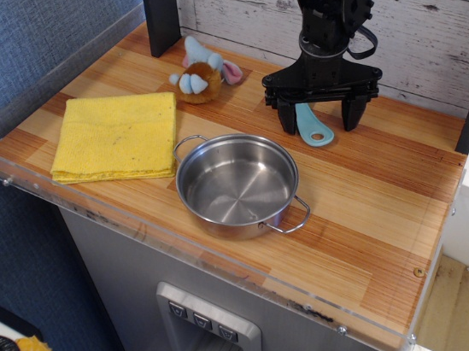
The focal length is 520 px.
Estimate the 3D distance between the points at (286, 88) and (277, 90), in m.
0.009
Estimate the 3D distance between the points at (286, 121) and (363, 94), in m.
0.07
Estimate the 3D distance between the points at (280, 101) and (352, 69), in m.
0.07
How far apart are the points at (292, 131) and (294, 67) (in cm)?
6.7
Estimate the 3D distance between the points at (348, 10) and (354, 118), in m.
0.13
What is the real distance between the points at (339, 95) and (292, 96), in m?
0.04
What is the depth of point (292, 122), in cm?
47.6
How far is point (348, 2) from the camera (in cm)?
35.8
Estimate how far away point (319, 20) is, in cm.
38.1
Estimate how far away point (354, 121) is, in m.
0.48
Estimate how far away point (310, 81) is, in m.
0.43
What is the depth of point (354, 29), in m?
0.39
